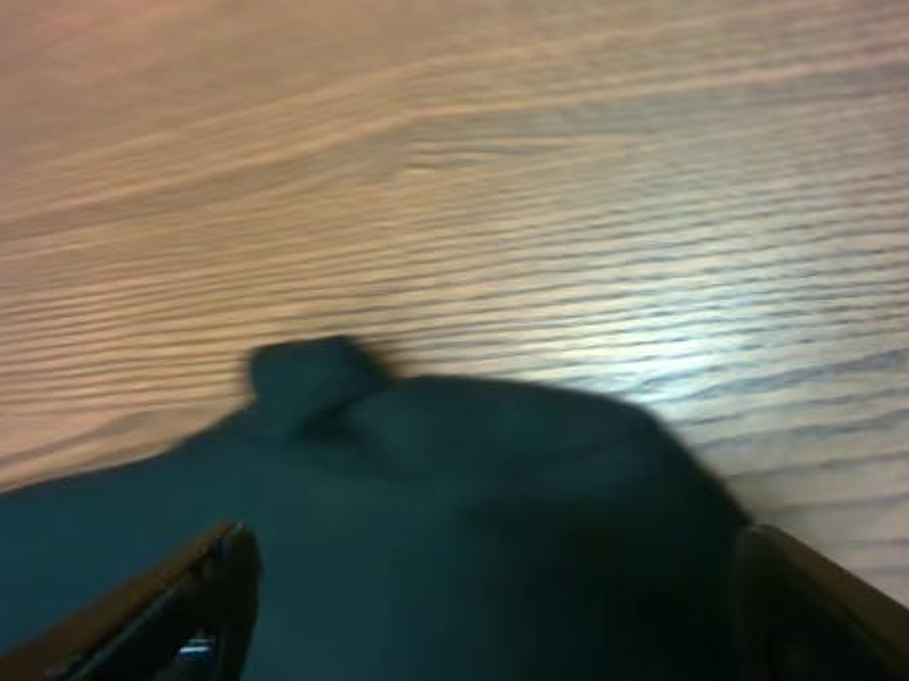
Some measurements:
How far do I need to slide sideways to line up with the fabric located at (457,503)? Answer: left: 1.2 centimeters
Going 5 centimeters along the direction the fingers point: short of the fabric located at (457,503) still? Write 1 for yes and 0 for no. Answer: 1
